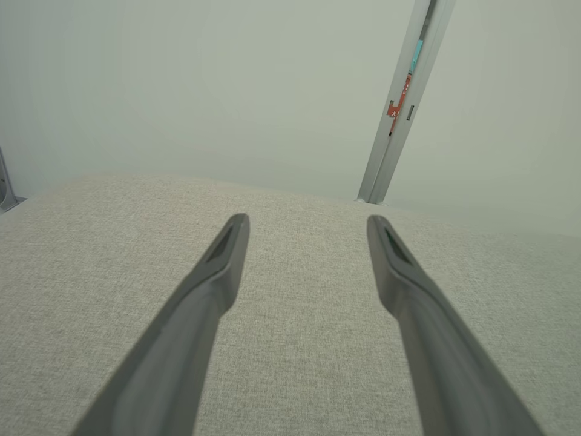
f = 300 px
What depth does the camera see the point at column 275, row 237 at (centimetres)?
34.1cm
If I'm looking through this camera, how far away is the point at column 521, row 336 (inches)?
10.7in
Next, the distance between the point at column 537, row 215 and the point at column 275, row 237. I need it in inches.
33.6in
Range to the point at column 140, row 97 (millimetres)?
676mm
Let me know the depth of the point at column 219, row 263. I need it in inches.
3.2in
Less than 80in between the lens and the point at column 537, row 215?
Yes
